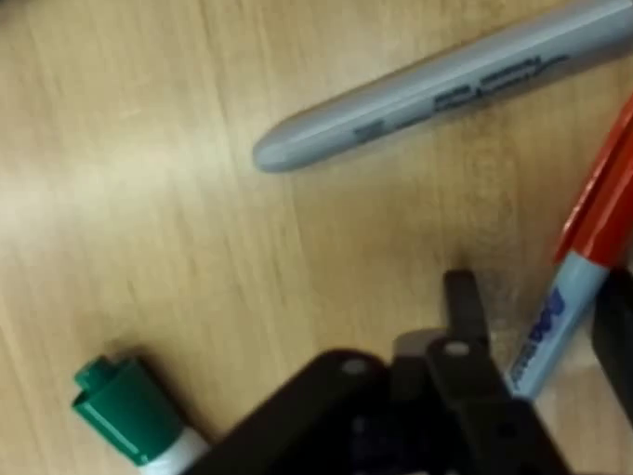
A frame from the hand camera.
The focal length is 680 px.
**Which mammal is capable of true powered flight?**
The bat

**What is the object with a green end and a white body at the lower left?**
A marker

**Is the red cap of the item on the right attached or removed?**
Attached

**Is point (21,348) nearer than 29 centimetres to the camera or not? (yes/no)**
yes

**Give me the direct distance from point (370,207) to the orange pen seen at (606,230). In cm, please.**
5.4 centimetres

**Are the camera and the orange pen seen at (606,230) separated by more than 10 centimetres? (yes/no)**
yes

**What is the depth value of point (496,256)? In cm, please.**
15.9 centimetres

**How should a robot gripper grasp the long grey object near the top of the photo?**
Close the jaws gently across the narrow width of its body so that it does not roll away.

